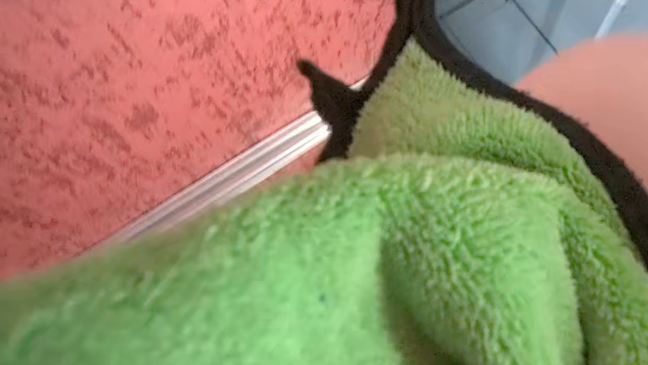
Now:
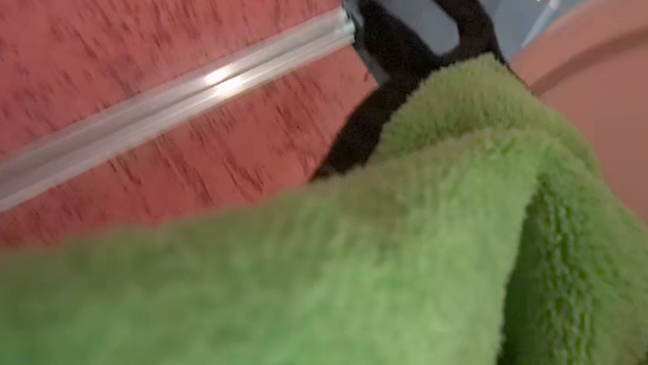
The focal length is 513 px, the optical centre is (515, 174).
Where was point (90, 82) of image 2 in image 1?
[221, 136]
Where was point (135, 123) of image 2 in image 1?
[256, 165]
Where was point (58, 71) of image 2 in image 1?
[196, 131]
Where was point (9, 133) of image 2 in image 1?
[161, 185]
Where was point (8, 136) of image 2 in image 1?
[161, 188]
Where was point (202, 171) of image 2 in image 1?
hidden
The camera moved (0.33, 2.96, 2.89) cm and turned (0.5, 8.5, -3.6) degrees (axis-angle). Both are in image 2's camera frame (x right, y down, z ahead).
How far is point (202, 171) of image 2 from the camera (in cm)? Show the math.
Match in image 1: hidden, so can't triangulate
Depth ≈ 68.4 cm
